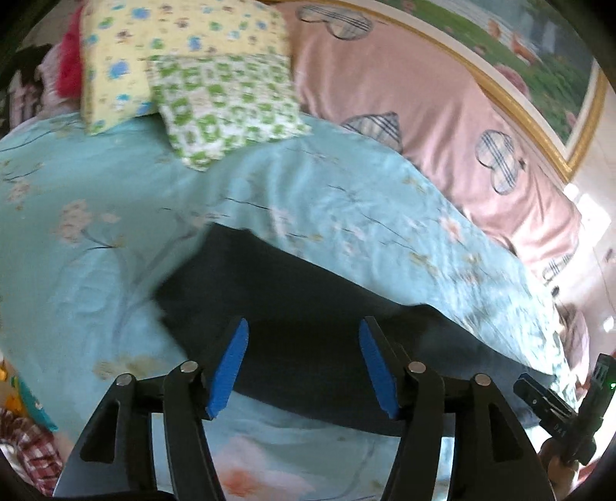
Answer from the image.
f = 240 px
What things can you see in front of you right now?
I can see a bed with a blue floral sheet, dark pants, a few pillows, a long pink bolster, a gold-framed picture and gripper fingers.
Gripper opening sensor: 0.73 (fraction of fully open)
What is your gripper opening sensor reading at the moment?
My gripper opening sensor reads 0.73 of fully open.
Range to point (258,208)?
roughly 312 millimetres
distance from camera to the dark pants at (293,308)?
roughly 202 millimetres
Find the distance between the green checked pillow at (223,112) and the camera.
roughly 331 millimetres
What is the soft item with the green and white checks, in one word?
Pillow
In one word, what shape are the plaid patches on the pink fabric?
Hearts
